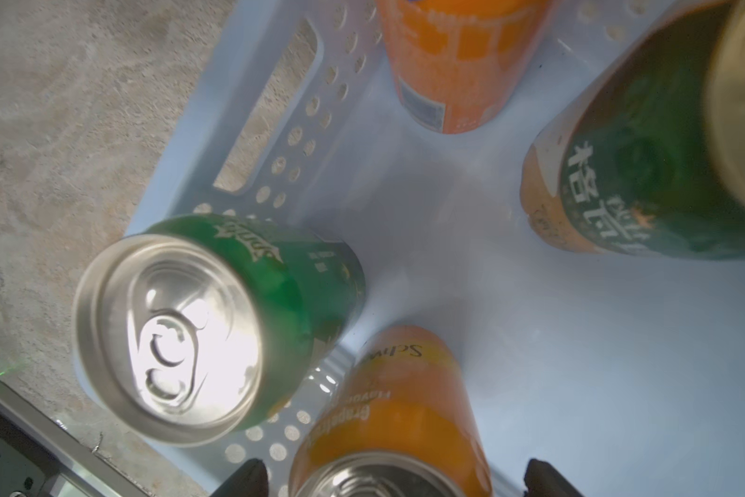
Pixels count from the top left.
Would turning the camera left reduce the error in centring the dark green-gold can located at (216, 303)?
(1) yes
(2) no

(1) yes

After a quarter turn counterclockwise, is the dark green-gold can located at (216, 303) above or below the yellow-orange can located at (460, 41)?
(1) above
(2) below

(2) below

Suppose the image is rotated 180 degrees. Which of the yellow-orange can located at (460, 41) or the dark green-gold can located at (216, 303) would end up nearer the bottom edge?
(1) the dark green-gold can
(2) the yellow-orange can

(2) the yellow-orange can

